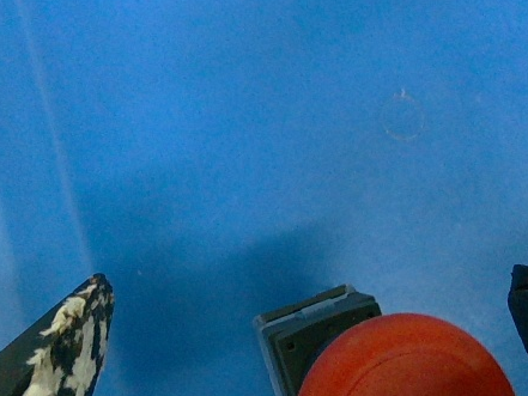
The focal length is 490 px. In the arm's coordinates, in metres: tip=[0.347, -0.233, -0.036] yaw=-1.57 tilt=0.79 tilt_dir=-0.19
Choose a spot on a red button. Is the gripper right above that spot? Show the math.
Red button: at (407, 385)
Spot straight below the gripper: (279, 294)
Gap right in the image ≈ 0.007 m
Gap up in the image ≈ -0.015 m
Image right, in the arm's axes = (cos(yaw), sin(yaw)) = (cos(-1.57), sin(-1.57)) = (0.001, -1.000)
Image up, in the arm's axes = (-sin(yaw), cos(yaw)) = (1.000, 0.001)
Move = gap right × image right + gap up × image up = 0.007 × (0.001, -1.000) + (-0.015) × (1.000, 0.001) = (-0.015, -0.007) m
Target = tip + move = (0.347, -0.233) + (-0.015, -0.007) = (0.332, -0.240) m
Length of the move = √((-0.015)² + (-0.007)²) = 0.017 m
Lined up (within 0.02 m)? 0.017 < 0.02, so yes
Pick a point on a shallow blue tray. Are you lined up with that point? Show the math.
Shallow blue tray: at (181, 121)
Spot straight below the gripper: (279, 294)
Gap right in the image ≈ -0.029 m
Gap up in the image ≈ 0.054 m
Image right, in the arm's axes = (cos(yaw), sin(yaw)) = (cos(-1.57), sin(-1.57)) = (0.001, -1.000)
Image up, in the arm's axes = (-sin(yaw), cos(yaw)) = (1.000, 0.001)
Move = gap right × image right + gap up × image up = -0.029 × (0.001, -1.000) + 0.054 × (1.000, 0.001) = (0.054, 0.029) m
Target = tip + move = (0.347, -0.233) + (0.054, 0.029) = (0.401, -0.204) m
Length of the move = √(0.054² + 0.029²) = 0.061 m
Lined up (within 0.02 m)? 0.061 ≥ 0.02, so no
